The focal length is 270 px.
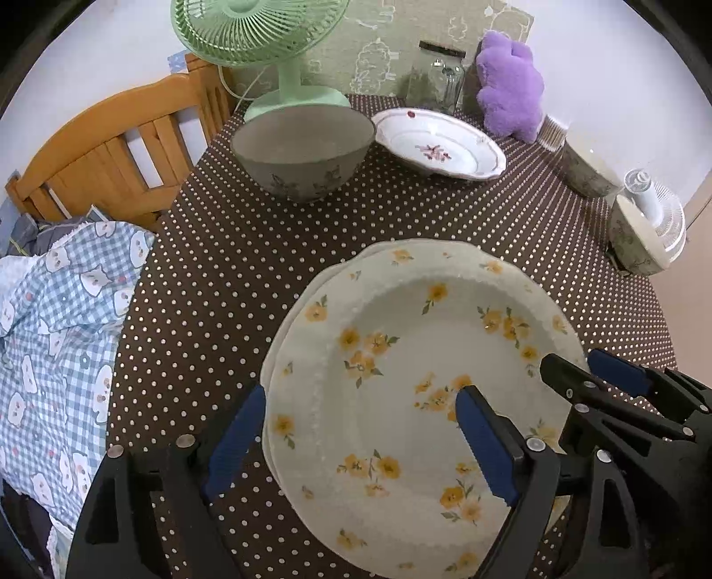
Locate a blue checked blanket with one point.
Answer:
(58, 334)

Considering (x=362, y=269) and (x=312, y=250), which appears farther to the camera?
(x=312, y=250)

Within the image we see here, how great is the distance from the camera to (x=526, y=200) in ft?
0.904

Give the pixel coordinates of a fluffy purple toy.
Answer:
(511,84)

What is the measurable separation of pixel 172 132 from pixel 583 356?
0.717m

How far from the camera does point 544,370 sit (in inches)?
5.31

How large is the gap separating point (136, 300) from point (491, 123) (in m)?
0.551

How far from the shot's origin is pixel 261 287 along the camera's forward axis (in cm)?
19.6

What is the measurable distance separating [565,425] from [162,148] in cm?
73.0

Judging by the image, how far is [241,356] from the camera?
17.2 centimetres

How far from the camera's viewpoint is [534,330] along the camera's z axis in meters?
0.154

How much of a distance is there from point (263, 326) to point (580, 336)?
0.913ft

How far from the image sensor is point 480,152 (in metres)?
0.286

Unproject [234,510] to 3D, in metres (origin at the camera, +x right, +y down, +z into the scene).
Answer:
(-0.078, 0.126, 0.125)

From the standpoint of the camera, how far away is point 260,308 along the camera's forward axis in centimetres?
18.8

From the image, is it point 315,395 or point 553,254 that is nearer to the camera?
point 315,395

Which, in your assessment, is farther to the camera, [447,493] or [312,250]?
[312,250]

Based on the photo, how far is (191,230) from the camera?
0.718ft

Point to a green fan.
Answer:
(266, 40)

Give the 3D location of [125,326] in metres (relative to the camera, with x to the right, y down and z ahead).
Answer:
(-0.199, 0.014, 0.171)

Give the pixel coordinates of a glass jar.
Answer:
(438,78)

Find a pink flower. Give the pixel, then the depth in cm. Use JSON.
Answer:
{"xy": [434, 154], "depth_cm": 28.7}

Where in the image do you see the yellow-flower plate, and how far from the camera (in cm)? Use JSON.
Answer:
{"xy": [401, 378], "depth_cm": 15.6}
